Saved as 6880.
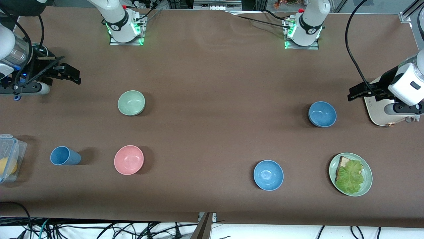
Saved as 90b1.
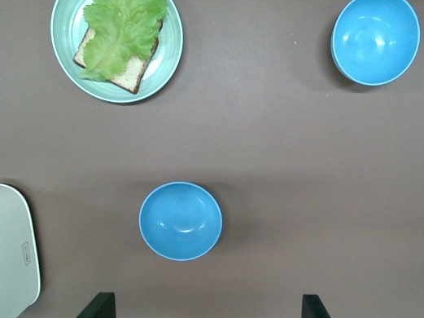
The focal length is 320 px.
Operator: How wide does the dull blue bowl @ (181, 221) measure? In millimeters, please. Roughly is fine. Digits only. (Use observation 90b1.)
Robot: 136
